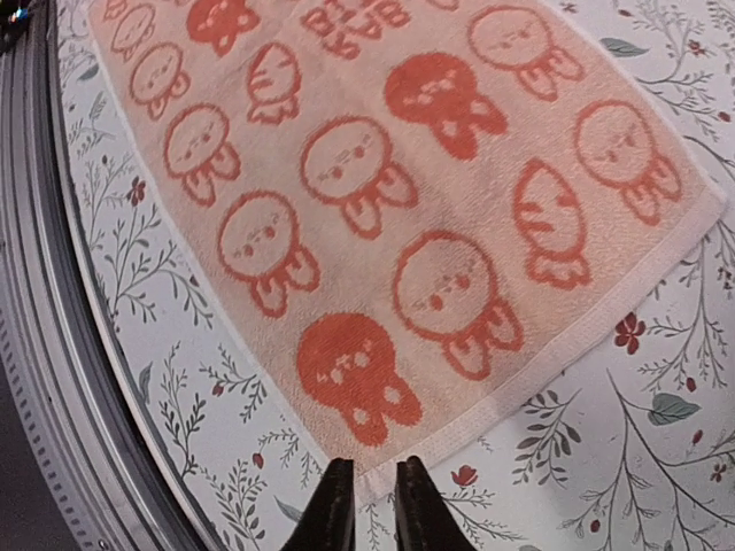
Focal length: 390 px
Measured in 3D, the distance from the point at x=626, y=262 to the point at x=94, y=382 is 33 centimeters.
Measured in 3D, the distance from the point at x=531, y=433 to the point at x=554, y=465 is 2 centimeters.
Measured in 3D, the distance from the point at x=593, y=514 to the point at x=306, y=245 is 20 centimeters.
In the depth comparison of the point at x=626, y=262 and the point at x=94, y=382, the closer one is the point at x=626, y=262.
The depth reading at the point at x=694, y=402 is 14 centimeters.
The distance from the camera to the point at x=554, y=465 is 16 centimeters.
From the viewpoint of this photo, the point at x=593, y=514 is 15 centimeters away.
